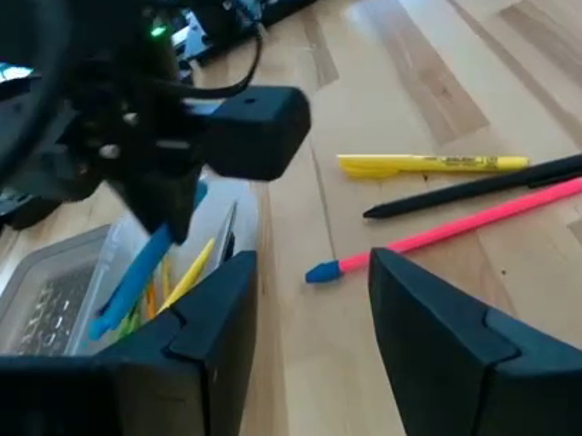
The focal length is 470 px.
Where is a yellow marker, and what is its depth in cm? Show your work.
Location: (363, 166)
Opposite edges: (341, 166), (526, 166)
Size in the image = 526 - 341 = 185 px
Actual size ≈ 12.9 cm
Depth = focal length * actual size / size in the image = 470 * 12.9 / 185 = 32.8 cm
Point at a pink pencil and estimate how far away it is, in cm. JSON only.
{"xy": [325, 272], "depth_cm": 30.2}
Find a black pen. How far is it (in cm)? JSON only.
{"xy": [561, 170], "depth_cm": 27.1}
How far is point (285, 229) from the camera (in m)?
0.358
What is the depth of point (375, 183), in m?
0.344
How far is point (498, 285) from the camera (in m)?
0.249
